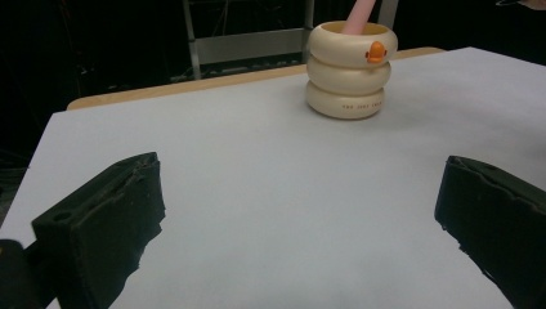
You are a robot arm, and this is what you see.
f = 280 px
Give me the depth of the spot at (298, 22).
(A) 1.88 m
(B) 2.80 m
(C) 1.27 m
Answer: A
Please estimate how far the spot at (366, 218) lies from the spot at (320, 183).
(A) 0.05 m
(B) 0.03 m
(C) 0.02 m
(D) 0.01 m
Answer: A
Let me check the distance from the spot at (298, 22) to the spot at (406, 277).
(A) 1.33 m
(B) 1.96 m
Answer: B
